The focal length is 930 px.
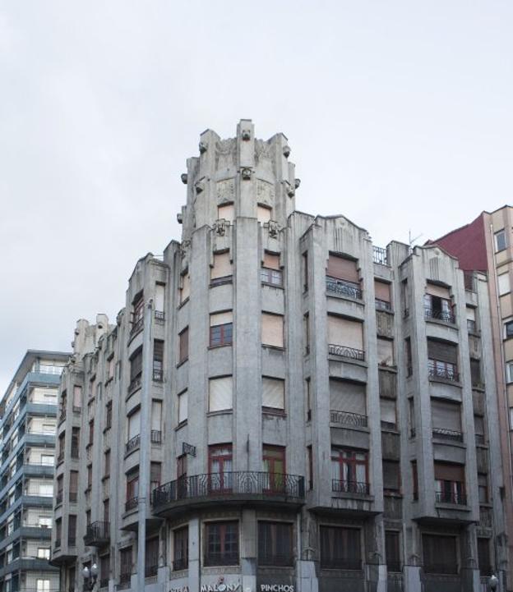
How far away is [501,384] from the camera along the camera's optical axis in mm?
52188

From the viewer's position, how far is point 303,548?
42.3 m

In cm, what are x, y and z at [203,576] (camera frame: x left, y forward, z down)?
(237, 4153, 1255)

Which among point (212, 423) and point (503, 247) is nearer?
point (212, 423)

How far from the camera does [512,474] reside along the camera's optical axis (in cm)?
5019

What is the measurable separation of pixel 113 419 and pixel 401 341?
59.2ft

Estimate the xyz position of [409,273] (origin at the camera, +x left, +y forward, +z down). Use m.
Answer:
(-8.32, 50.50, -1.20)

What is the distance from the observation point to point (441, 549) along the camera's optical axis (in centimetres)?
4678

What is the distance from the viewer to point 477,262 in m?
56.0

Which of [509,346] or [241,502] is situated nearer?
[241,502]

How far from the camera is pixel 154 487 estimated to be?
155 ft

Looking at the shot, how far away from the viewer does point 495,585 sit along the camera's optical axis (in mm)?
38656

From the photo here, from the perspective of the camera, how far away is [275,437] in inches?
1722

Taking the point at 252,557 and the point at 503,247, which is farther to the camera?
the point at 503,247

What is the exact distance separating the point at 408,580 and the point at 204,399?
517 inches

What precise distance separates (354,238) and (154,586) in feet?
66.8

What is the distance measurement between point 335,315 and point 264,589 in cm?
1380

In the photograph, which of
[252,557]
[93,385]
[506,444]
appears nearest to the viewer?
[252,557]

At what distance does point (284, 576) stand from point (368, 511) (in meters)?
5.16

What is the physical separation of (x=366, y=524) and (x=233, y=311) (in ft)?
39.5

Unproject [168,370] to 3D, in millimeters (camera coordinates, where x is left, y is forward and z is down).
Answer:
(4629, 48750, 3919)

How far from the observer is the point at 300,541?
1671 inches

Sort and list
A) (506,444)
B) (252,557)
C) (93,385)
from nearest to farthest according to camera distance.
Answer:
(252,557) < (506,444) < (93,385)
